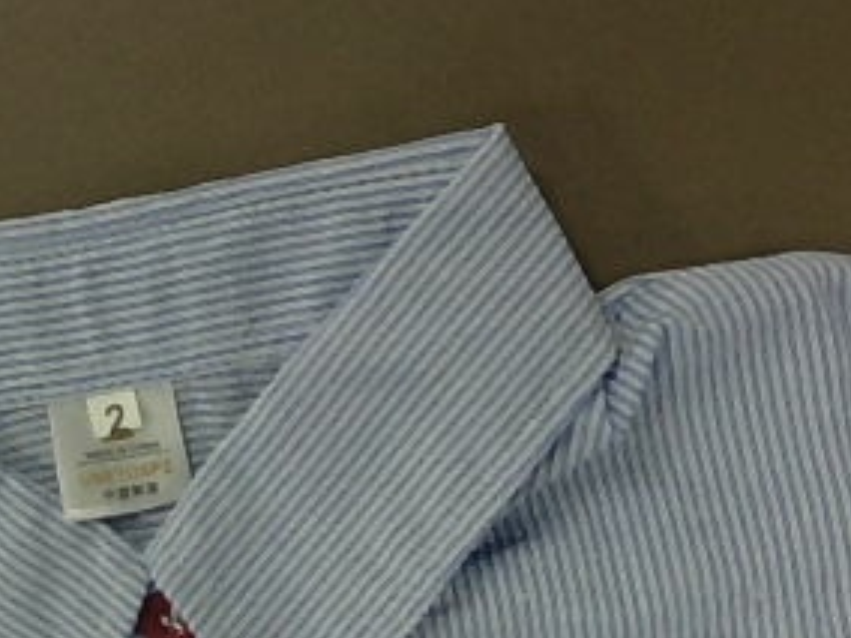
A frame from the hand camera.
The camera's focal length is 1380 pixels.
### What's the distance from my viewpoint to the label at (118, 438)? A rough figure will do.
approximately 0.27 m

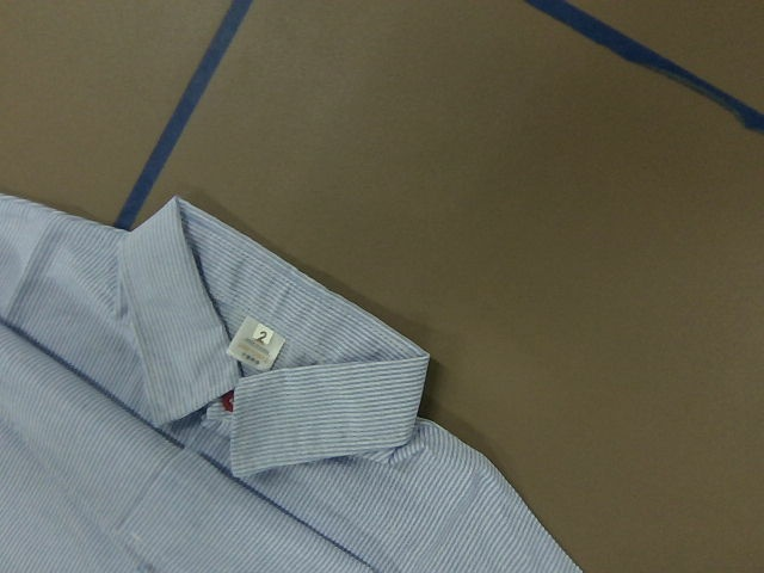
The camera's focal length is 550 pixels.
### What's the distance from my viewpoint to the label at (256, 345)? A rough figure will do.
approximately 0.30 m

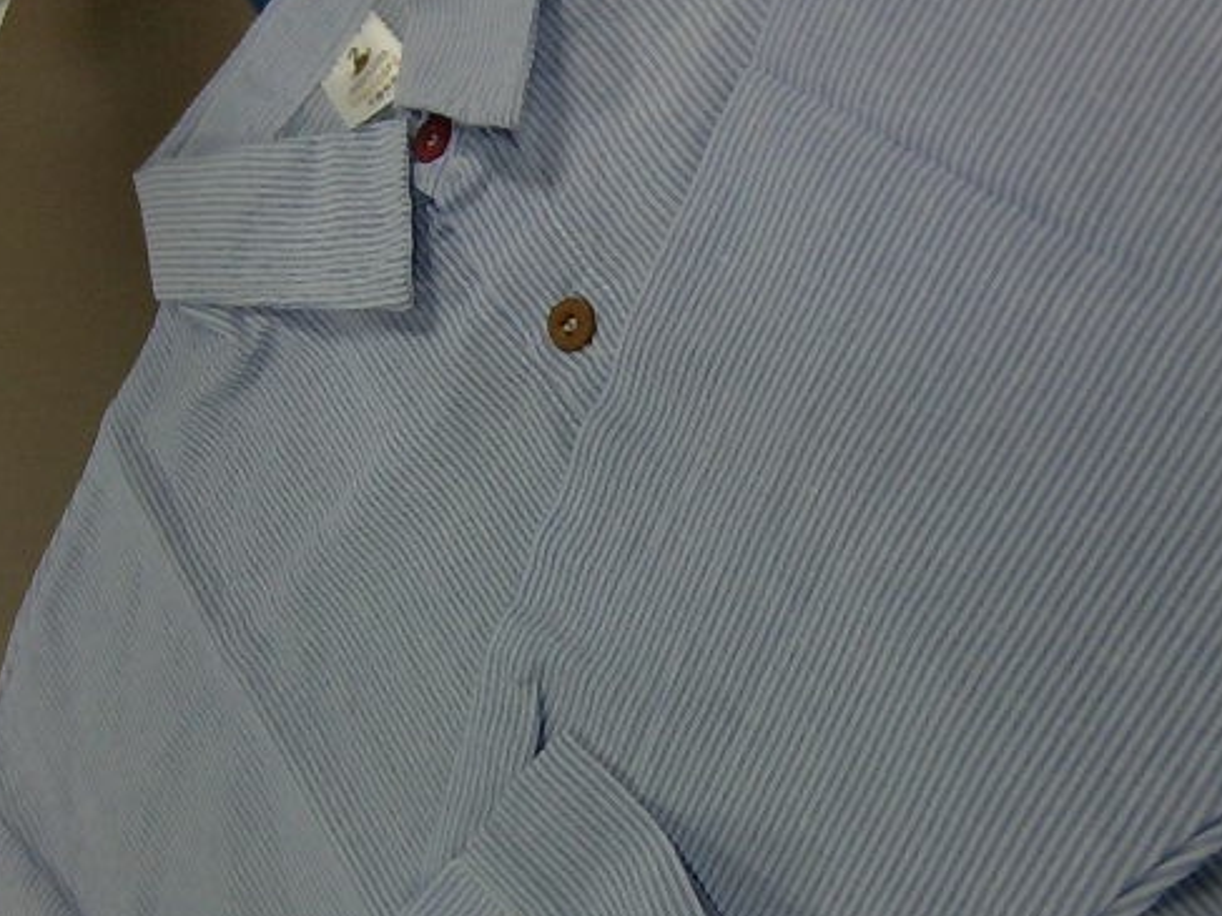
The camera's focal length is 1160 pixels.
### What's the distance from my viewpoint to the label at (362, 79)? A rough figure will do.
approximately 0.32 m

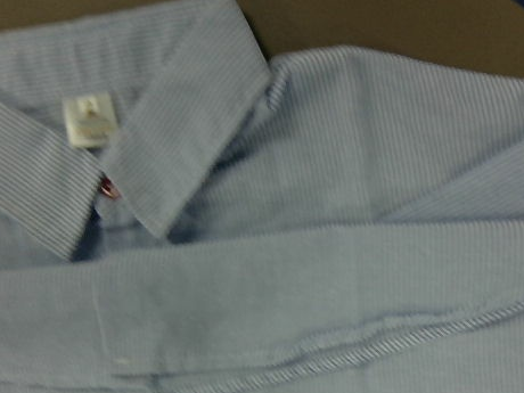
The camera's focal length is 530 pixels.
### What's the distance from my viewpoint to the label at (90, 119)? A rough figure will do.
approximately 0.27 m

